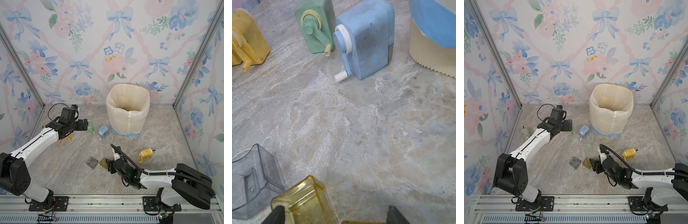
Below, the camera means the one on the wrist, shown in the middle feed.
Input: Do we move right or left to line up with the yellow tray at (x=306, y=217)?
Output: left
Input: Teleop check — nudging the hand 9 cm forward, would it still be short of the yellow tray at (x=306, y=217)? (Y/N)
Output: N
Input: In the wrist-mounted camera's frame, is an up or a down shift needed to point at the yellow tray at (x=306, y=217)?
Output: down
